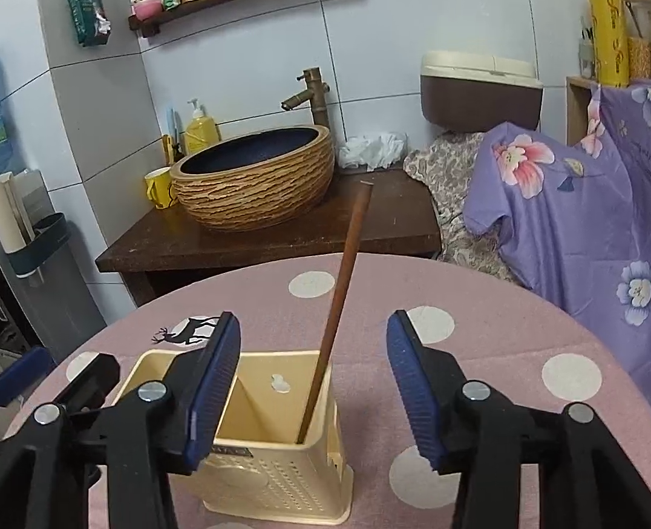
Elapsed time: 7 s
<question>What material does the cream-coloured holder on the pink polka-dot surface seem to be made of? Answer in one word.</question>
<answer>Plastic</answer>
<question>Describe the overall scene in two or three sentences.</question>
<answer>A two-jawed black gripper reaches over a round table covered with a pink cloth with white dots, where a cream container holds a brown stick. Behind it, a dark wooden counter supports a woven-look basin with a bronze-coloured, bamboo-style tap, along with a yellow mug and a yellow pump bottle. The walls are lined with pale tiles, and purple floral fabric hangs on the right.</answer>
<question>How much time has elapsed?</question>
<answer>7 seconds</answer>
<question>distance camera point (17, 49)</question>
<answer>about 0.566 m</answer>
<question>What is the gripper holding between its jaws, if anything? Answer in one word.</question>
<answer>Nothing</answer>
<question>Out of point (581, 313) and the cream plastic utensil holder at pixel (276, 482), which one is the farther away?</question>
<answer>point (581, 313)</answer>
